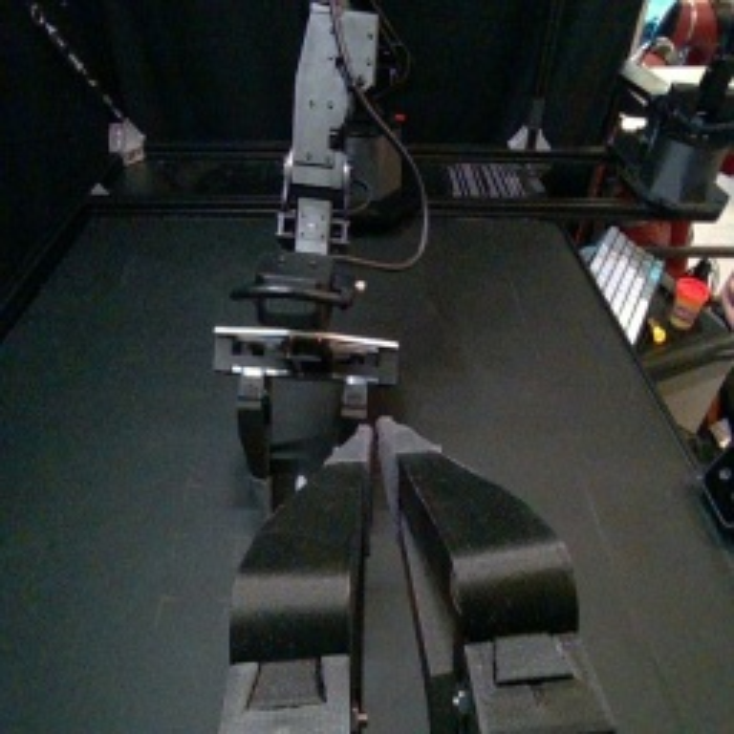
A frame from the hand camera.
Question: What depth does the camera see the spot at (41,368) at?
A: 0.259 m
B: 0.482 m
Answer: B: 0.482 m

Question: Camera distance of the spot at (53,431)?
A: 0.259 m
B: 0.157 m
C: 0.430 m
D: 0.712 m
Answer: C: 0.430 m

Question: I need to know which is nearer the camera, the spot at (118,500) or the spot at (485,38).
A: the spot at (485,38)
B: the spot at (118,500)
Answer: B: the spot at (118,500)

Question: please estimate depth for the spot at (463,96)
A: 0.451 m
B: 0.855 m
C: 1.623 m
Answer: B: 0.855 m

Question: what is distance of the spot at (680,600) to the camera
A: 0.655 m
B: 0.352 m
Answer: B: 0.352 m

